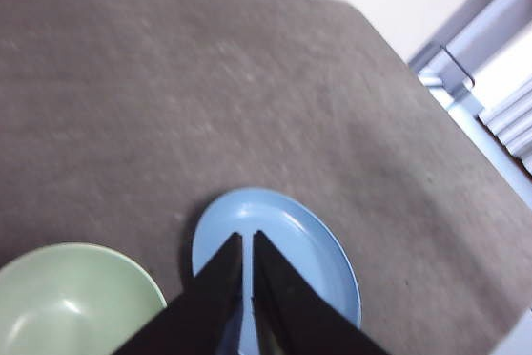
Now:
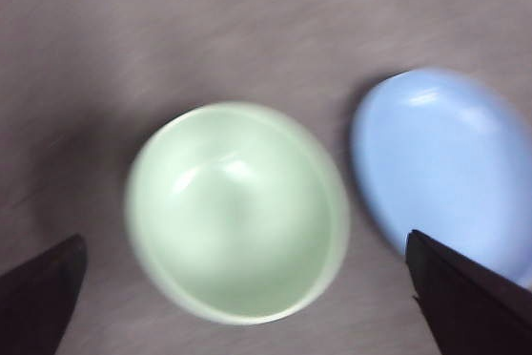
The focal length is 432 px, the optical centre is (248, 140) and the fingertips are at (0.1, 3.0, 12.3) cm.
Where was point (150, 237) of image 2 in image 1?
out of view
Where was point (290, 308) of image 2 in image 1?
out of view
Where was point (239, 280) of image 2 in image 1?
out of view
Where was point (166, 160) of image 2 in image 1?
out of view
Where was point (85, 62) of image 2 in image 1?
out of view
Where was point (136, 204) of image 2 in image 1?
out of view
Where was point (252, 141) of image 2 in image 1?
[92, 277]
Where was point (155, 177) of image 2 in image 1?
out of view
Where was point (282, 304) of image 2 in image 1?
out of view
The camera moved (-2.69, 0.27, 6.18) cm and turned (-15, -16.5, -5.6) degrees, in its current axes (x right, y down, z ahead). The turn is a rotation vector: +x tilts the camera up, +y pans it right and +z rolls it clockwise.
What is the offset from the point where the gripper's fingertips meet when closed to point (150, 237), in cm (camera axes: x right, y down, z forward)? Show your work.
Same point in image 1: out of view, so can't triangulate
Depth by eye ≈ 26.2 cm
Right of the camera = (x - centre x) * depth / focal length = (150 - 248) * 26.2 / 432 = -5.9 cm
Down from the camera = (y - centre y) * depth / focal length = (237 - 140) * 26.2 / 432 = 5.9 cm
From the fingertips = (right, down, depth) - fingertips = (-5.9, 5.9, 26.2) - (0.1, 3.0, 12.3) = (-6.0, 2.9, 13.9) cm
Between the fingers? no
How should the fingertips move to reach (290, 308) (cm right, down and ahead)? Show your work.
Same point in image 1: out of view, so can't triangulate
Depth by eye ≈ 26.6 cm
Right of the camera = (x - centre x) * depth / focal length = (290 - 248) * 26.6 / 432 = 2.6 cm
Down from the camera = (y - centre y) * depth / focal length = (308 - 140) * 26.6 / 432 = 10.3 cm
From the fingertips = (right, down, depth) - fingertips = (2.6, 10.3, 26.6) - (0.1, 3.0, 12.3) = (2.5, 7.3, 14.3) cm
Between the fingers? no
